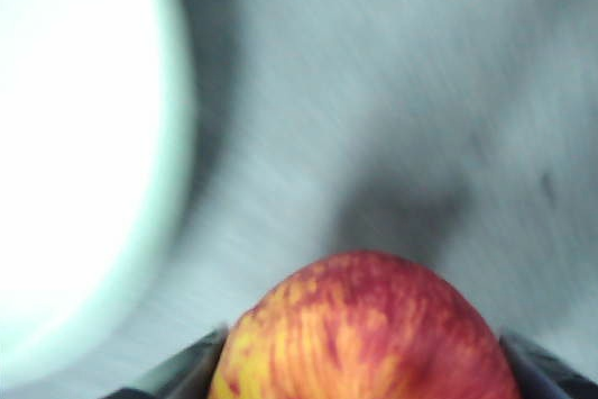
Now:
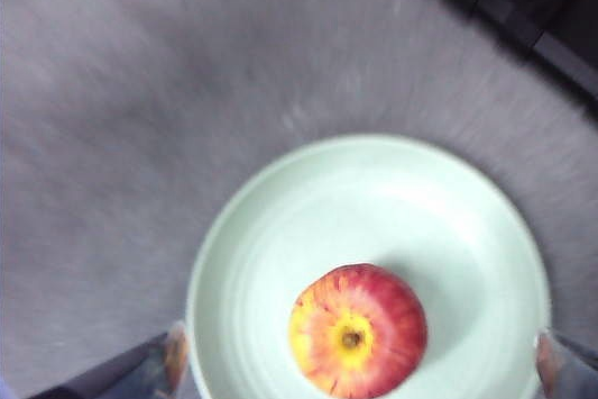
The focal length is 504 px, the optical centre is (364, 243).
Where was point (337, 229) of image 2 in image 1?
out of view
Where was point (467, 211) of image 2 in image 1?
out of view
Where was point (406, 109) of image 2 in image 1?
out of view
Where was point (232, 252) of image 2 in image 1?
out of view
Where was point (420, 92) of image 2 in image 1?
out of view
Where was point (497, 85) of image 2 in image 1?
out of view
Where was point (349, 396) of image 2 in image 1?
out of view
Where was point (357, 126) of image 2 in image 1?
out of view
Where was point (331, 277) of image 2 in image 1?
moved
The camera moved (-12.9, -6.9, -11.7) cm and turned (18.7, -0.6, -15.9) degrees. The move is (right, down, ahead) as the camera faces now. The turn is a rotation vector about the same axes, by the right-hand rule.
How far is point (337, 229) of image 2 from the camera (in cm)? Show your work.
In image 1: out of view, so can't triangulate
Depth by eye ≈ 30.6 cm
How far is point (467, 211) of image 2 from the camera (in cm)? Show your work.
In image 1: out of view, so can't triangulate
Depth by eye ≈ 29.4 cm
